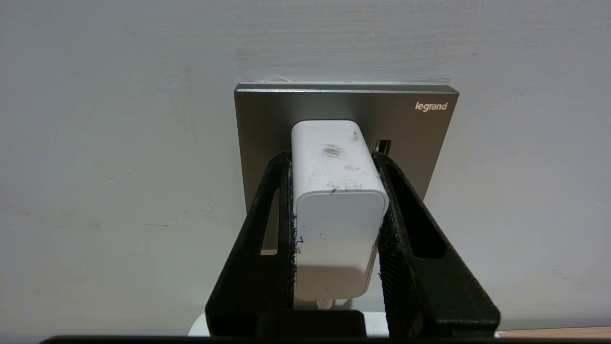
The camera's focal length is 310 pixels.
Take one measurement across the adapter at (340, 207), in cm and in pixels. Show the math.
True size ~ 7.1 cm
Endpoints: (339, 120), (343, 299)
Size in pixels = sqrt((343 - 339)**2 + (299 - 120)**2) = 179 px
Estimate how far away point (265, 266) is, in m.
0.078
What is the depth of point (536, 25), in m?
0.110
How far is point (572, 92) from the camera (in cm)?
12.5
